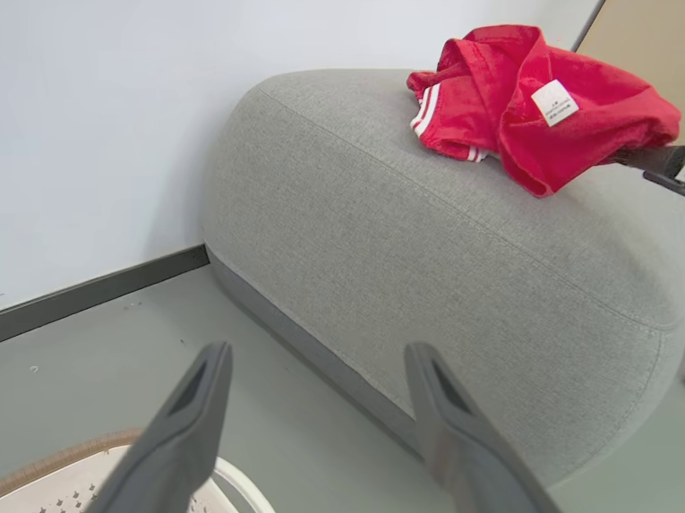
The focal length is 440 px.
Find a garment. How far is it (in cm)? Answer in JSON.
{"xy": [481, 119], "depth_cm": 41.5}
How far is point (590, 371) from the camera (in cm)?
37.4
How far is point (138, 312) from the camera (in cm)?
65.2
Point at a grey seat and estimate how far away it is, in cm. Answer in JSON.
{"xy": [385, 249], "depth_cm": 44.3}
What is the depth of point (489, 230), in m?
0.398
